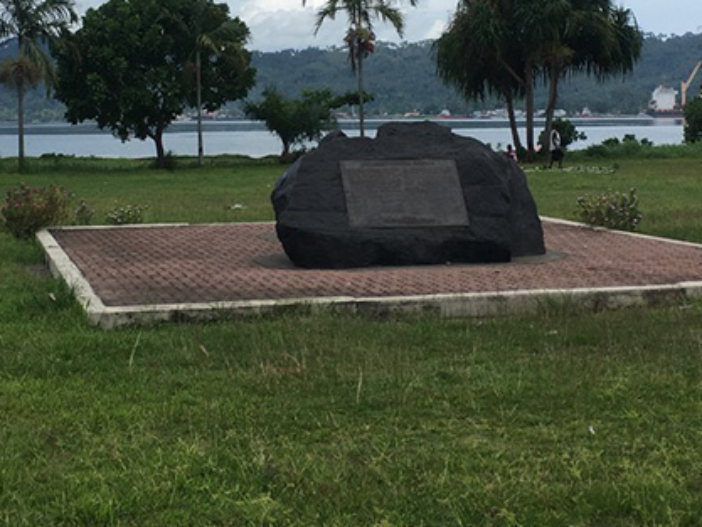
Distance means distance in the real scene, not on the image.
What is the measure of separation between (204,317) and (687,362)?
3426mm

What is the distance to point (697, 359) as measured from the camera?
24.3 feet

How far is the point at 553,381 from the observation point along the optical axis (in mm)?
6776

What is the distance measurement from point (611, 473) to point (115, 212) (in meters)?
13.5

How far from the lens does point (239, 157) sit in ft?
154

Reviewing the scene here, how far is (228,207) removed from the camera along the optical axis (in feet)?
67.4

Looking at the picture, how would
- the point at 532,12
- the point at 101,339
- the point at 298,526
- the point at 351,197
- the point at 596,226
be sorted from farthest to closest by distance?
the point at 532,12
the point at 596,226
the point at 351,197
the point at 101,339
the point at 298,526

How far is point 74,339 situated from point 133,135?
3801 centimetres

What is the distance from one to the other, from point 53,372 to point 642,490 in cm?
377

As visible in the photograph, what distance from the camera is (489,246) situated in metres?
11.9

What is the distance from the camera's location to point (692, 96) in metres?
66.2

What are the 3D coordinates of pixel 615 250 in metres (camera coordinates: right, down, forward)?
(2.90, -0.16, 12.90)

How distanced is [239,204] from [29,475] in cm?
1648

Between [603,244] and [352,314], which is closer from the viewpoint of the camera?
[352,314]

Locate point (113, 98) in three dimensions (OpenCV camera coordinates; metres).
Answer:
(-8.64, -6.00, 41.60)

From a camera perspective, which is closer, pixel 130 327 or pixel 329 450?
pixel 329 450

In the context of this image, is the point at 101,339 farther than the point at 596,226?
No

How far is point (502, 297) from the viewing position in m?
9.21

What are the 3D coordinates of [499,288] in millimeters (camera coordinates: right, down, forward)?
(1229, 201, 9755)

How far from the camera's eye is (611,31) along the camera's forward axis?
39.9 m

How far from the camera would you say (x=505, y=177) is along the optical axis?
1264 centimetres

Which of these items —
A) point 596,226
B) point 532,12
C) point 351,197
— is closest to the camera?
point 351,197

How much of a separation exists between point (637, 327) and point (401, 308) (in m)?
1.74
